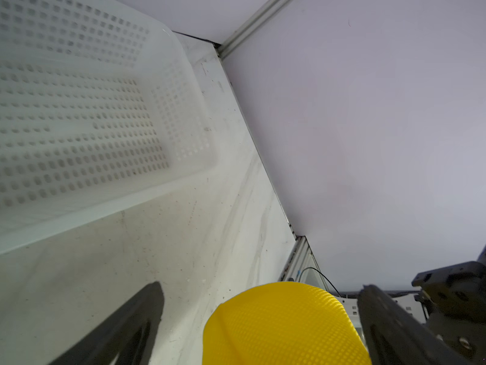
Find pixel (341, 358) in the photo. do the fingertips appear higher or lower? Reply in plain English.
The fingertips are higher in the photo.

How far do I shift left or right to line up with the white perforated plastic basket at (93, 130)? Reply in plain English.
26.7 cm left, roughly.

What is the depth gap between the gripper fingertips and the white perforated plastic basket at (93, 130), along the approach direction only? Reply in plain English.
About 25.8 cm along the axis.

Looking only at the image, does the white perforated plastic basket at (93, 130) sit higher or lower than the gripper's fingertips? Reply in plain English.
The white perforated plastic basket at (93, 130) is higher in the image.

